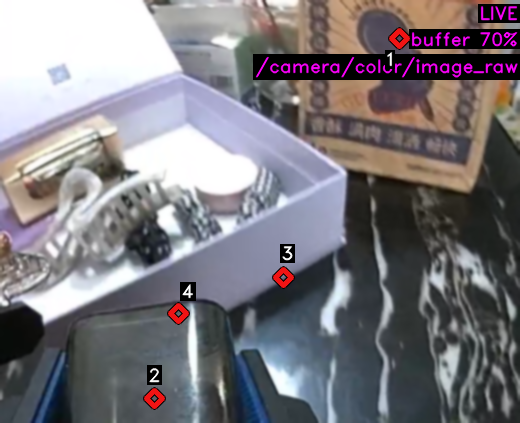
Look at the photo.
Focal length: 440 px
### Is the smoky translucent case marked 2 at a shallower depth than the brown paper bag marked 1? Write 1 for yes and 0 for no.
1

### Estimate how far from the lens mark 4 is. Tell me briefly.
About 104 mm from the camera.

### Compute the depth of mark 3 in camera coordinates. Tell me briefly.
283 mm, roughly.

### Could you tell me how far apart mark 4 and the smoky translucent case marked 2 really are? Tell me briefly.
Looks like 22 mm.

